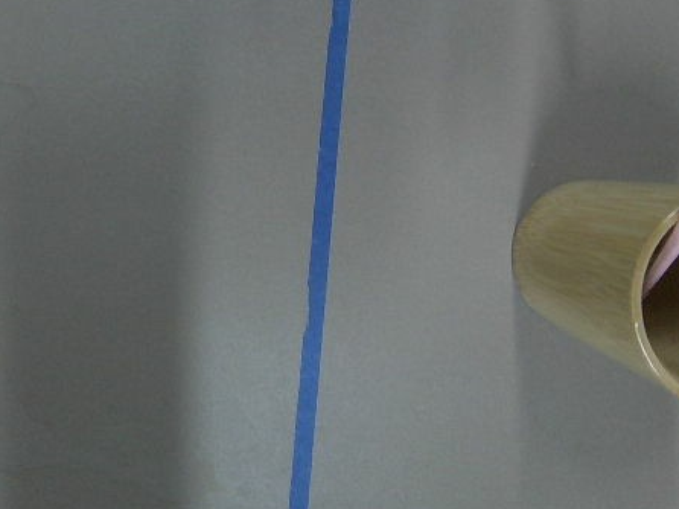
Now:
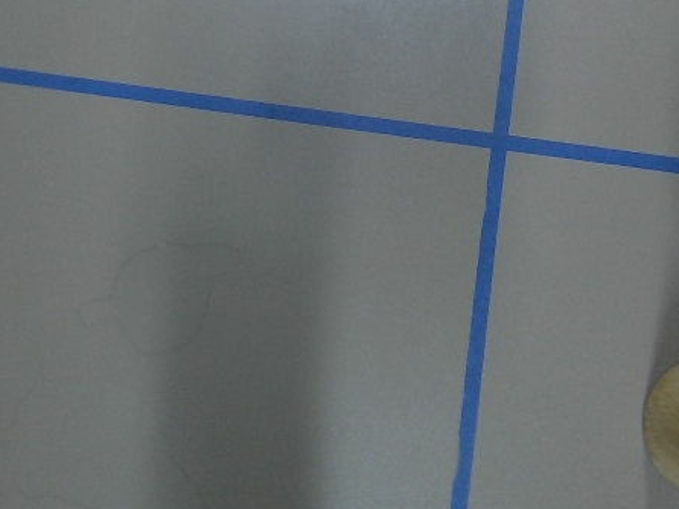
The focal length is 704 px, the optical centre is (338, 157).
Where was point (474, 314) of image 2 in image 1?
[321, 149]
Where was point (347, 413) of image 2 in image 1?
[179, 271]
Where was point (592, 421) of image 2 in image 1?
[457, 258]
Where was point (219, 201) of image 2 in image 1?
[3, 31]
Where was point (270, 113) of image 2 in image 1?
out of view
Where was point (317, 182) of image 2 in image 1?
[125, 1]
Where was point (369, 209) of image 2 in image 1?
[191, 32]
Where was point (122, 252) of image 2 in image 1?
out of view
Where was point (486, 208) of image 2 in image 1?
[332, 23]
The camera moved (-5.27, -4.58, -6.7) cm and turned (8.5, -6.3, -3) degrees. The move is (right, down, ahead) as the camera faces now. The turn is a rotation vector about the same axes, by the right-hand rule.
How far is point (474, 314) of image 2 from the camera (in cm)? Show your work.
Same point in image 1: (321, 149)
Lens distortion: small
Corrected for the turn = (321, 149) rotated by (-8.5, 6.3, 3) degrees = (397, 255)
Disparity in x = 397 - 474 = -77 px
Pixels from centre = 397 - 338 = 59 px
Depth = (focal length × move right - pixels from centre × move ahead) / disparity = (704 × (-5.27) - 59 × (-6.7)) / (-77) = (-3710.08 - (-395.3)) / (-77) = -3314.78 / (-77) = 43.0 cm
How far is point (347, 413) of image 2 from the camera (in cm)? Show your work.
Same point in image 1: (179, 271)
Lens distortion: small
Corrected for the turn = (179, 271) rotated by (-8.5, 6.3, 3) degrees = (246, 372)
Disparity in x = 246 - 347 = -101 px
Pixels from centre = 246 - 338 = -92 px
Depth = (focal length × move right - pixels from centre × move ahead) / disparity = (704 × (-5.27) - (-92) × (-6.7)) / (-101) = (-3710.08 - 616.4) / (-101) = -4326.48 / (-101) = 42.8 cm
